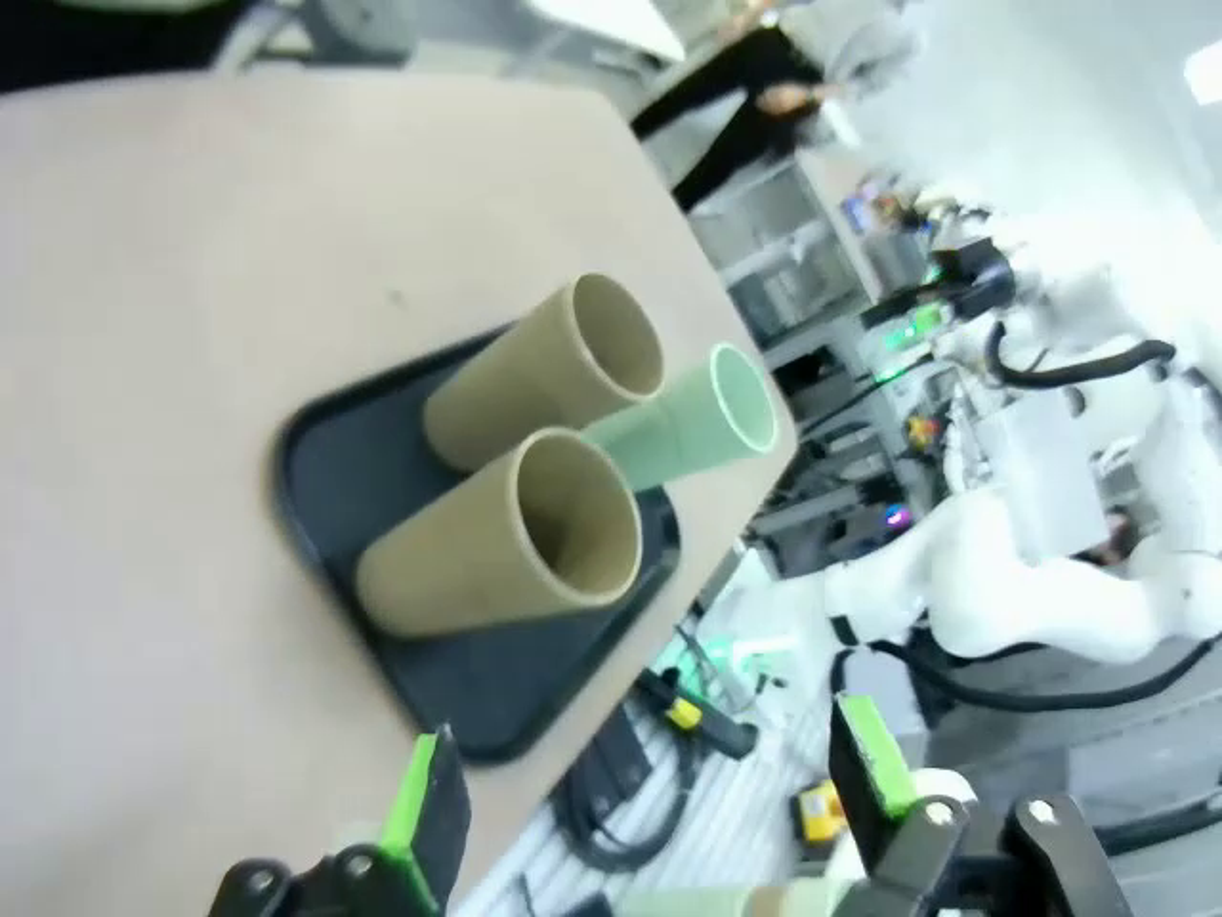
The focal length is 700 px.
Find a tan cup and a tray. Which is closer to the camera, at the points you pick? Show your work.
Tan cup: pixel (579, 362), depth ≈ 37.5 cm
Tray: pixel (358, 469), depth ≈ 42.0 cm
Compare the depths: 37.5 < 42.0
Answer: tan cup
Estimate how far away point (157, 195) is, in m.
0.36
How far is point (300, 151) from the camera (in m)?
0.46
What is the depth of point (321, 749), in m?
0.34
